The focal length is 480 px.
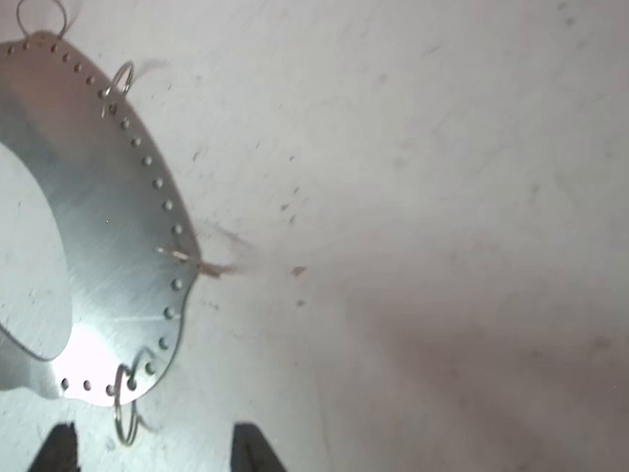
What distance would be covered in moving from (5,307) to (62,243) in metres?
0.036

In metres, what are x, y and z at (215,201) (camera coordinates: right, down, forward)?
(-0.036, -0.011, 0.175)

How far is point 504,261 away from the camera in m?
0.162

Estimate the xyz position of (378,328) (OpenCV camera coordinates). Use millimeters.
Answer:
(16, 25, 163)

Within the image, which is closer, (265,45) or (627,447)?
(627,447)

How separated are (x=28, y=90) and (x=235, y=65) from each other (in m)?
0.102

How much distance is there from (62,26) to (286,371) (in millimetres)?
172

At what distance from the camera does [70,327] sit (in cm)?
17.4

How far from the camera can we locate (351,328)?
0.164m

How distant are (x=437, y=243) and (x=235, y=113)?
0.078m

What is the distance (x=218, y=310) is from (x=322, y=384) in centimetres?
3.9

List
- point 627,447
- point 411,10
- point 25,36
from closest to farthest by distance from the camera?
1. point 627,447
2. point 411,10
3. point 25,36

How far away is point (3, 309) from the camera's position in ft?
0.586

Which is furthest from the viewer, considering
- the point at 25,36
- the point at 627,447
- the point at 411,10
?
the point at 25,36

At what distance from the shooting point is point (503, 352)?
159mm

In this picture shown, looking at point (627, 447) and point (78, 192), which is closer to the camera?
point (627, 447)

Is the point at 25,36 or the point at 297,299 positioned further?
the point at 25,36

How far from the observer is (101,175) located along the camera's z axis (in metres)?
0.183

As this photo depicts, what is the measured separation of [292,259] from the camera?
16.9 centimetres

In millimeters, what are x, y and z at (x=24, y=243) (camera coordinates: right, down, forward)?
(-121, 5, 182)

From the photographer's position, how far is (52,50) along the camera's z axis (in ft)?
0.644

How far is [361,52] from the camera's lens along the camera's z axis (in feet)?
0.582
